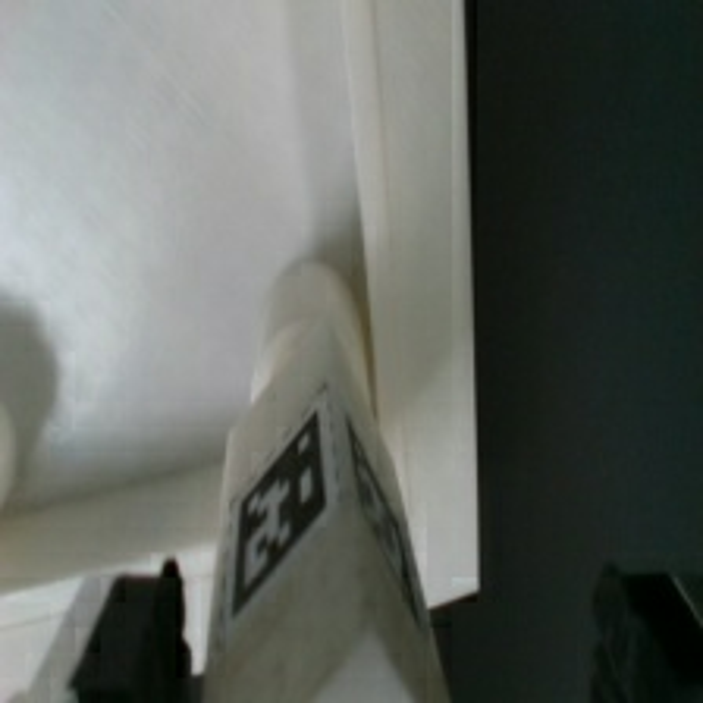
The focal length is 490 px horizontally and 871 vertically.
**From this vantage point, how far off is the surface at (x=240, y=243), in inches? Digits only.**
6.0

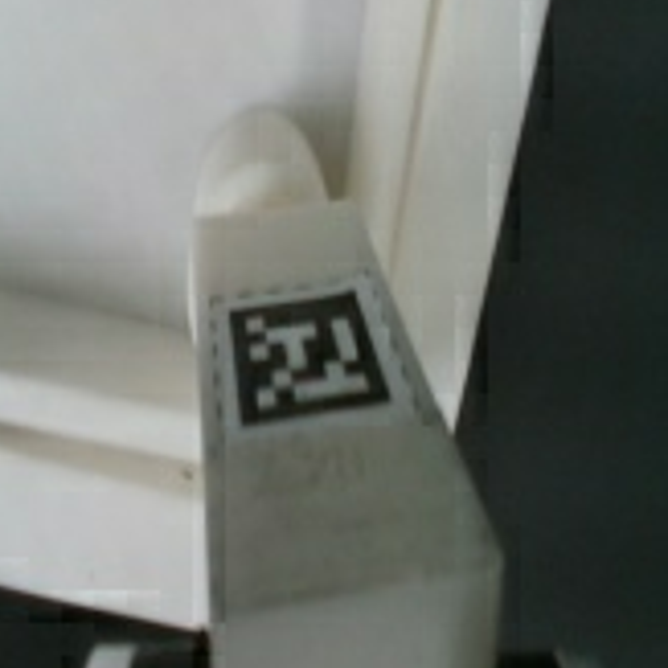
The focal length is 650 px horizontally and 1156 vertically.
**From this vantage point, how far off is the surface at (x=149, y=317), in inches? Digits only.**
6.2

